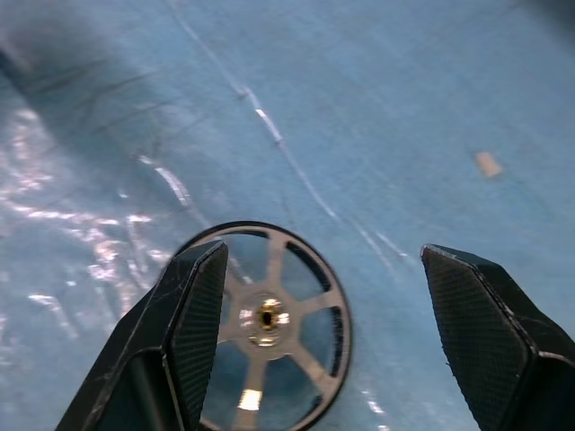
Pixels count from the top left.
Compare the surface at column 18, row 109 with the surface at column 360, row 389: which one is closer to the camera? Answer in a sentence. Of the surface at column 18, row 109 and the surface at column 360, row 389, the lower depth value goes to the surface at column 360, row 389.
For the surface at column 259, row 43 and the surface at column 358, row 292, how much farther from the camera is the first? Answer in a sentence. The surface at column 259, row 43 is farther from the camera than the surface at column 358, row 292 by 2.1 inches.
Estimate the camera's range to the surface at column 454, row 136. Answer in a sentence. From the viewpoint of this photo, the surface at column 454, row 136 is 8.9 inches away.
Which object has the greater depth, the surface at column 165, row 410 or the surface at column 92, row 239? Answer in a sentence. Measured from the camera, the farther of the surface at column 165, row 410 and the surface at column 92, row 239 is the surface at column 92, row 239.
distance from the surface at column 454, row 136 to the surface at column 358, row 292? Answer in a sentence. The surface at column 454, row 136 and the surface at column 358, row 292 sit about 5.0 inches from each other.
